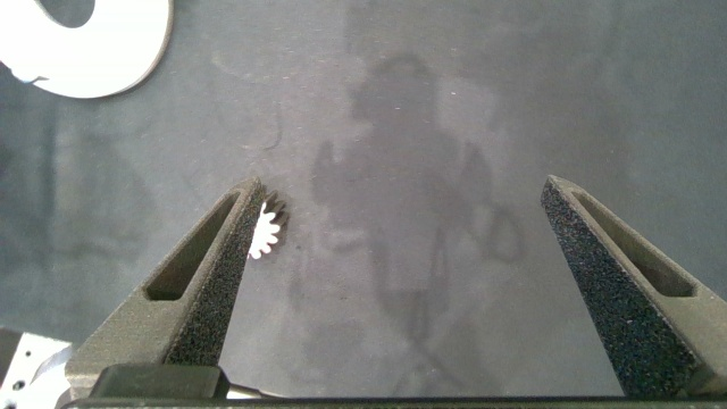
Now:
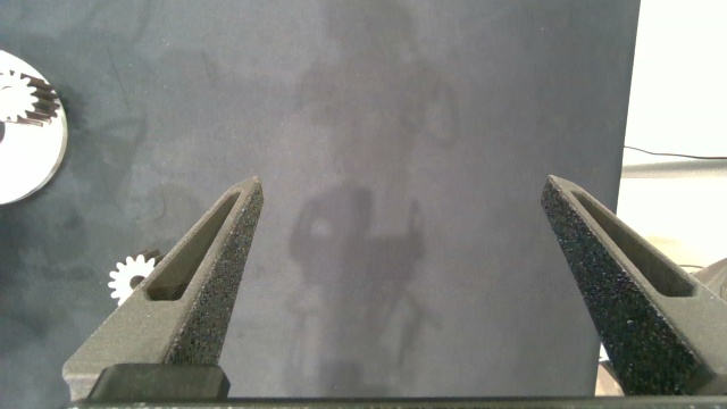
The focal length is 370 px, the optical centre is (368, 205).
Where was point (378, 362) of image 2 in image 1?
[488, 359]
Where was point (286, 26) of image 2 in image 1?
out of view
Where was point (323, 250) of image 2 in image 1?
[461, 226]
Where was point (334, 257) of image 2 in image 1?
[473, 236]
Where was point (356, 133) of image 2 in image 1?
[550, 81]
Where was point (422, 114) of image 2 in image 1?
[656, 69]
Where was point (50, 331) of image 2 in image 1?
[142, 248]
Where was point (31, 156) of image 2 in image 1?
[128, 40]
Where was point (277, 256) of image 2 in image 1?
[404, 221]
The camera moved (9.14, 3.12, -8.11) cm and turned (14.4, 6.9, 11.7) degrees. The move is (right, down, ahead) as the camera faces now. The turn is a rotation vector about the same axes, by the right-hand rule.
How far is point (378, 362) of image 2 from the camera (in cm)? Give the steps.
In image 1: (488, 359)
Lens distortion: small
With the camera's turn undone = (488, 359) rotated by (-14.4, -6.9, -11.7) degrees = (495, 446)
Parallax in x = 495 - 378 = 117 px
Pixels from centre = 495 - 368 = 127 px
Depth = (focal length × move right - pixels from centre × move ahead) / parallax = (370 × 9.14 - 127 × (-8.11)) / 117 = (3381.8 - (-1029.97)) / 117 = 4411.77 / 117 = 37.7 cm
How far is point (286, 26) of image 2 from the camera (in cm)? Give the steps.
In image 1: out of view, so can't triangulate
Depth ≈ 34.5 cm
